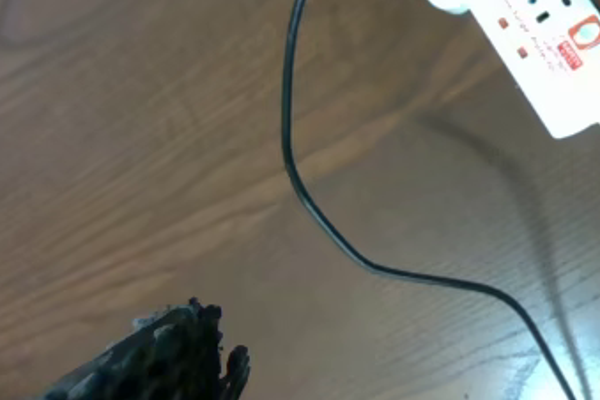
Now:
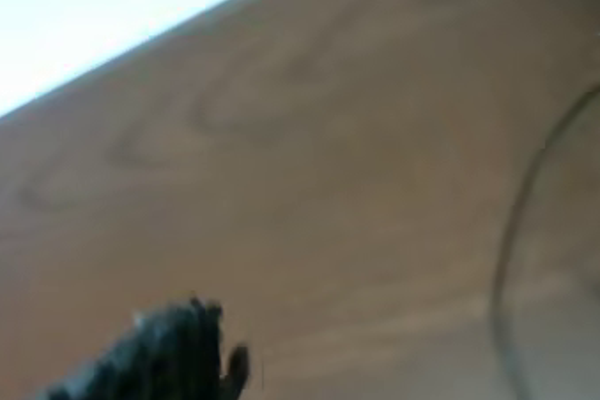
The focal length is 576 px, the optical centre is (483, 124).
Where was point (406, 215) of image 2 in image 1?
[237, 90]
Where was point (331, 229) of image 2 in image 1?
[170, 120]
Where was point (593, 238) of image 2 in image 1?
[416, 73]
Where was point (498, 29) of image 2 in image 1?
out of view
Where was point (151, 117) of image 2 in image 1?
out of view
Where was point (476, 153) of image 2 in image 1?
[290, 13]
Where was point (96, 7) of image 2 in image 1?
out of view
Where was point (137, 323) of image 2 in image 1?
[9, 252]
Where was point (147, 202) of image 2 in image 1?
out of view
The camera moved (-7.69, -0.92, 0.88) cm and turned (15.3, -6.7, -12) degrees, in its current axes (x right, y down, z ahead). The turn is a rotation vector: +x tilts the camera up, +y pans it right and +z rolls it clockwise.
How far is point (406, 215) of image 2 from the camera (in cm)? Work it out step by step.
Same point in image 1: (237, 90)
Lens distortion: small
Without the rotation = (237, 90) rotated by (-15.3, 6.7, 12) degrees = (307, 200)
Disparity in x = 307 - 406 = -99 px
Pixels from centre = 307 - 483 = -176 px
Depth = (focal length * move right - pixels from centre * move ahead) / disparity = (576 * (-7.69) - (-176) * 0.88) / (-99) = (-4429.44 - (-154.88)) / (-99) = -4274.56 / (-99) = 43.2 cm
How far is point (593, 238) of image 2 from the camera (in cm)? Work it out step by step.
Same point in image 1: (416, 73)
Lens distortion: small
Without the rotation = (416, 73) rotated by (-15.3, 6.7, 12) degrees = (479, 221)
Disparity in x = 479 - 593 = -114 px
Pixels from centre = 479 - 483 = -4 px
Depth = (focal length * move right - pixels from centre * move ahead) / disparity = (576 * (-7.69) - (-4) * 0.88) / (-114) = (-4429.44 - (-3.52)) / (-114) = -4425.92 / (-114) = 38.8 cm
